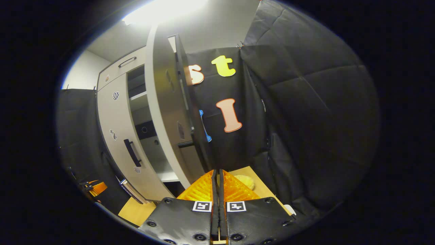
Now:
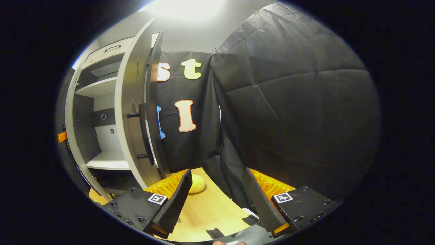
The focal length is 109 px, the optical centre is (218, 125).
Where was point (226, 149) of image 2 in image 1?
[274, 145]
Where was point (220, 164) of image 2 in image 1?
[267, 161]
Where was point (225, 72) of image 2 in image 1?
[261, 65]
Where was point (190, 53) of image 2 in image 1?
[216, 50]
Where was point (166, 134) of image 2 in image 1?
[212, 137]
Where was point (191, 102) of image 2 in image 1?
[232, 100]
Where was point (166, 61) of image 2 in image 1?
[195, 63]
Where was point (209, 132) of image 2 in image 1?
[255, 128]
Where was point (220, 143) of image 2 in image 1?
[267, 139]
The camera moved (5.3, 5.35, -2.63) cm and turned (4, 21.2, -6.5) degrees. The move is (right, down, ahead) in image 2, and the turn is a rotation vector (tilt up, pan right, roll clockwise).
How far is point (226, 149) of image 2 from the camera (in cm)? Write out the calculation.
In image 1: (274, 145)
Lens distortion: too large to triangulate
Depth: about 101.7 cm
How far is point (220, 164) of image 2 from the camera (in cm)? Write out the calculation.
In image 1: (267, 161)
Lens distortion: too large to triangulate
Depth: about 104.7 cm
